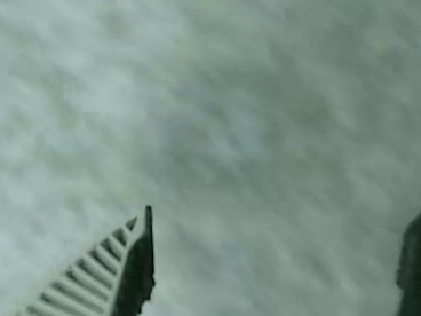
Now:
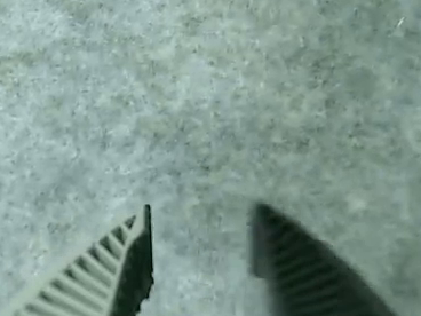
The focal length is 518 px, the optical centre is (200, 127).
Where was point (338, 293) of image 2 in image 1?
on the gripper
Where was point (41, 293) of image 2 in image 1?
on the gripper
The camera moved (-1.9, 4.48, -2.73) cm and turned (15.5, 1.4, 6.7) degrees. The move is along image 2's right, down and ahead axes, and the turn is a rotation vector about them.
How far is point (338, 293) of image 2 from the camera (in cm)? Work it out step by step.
In image 1: it moves with the camera, so can't triangulate
Depth ≈ 9.1 cm
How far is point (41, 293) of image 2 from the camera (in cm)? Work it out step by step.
In image 1: it moves with the camera, so can't triangulate
Depth ≈ 9.5 cm
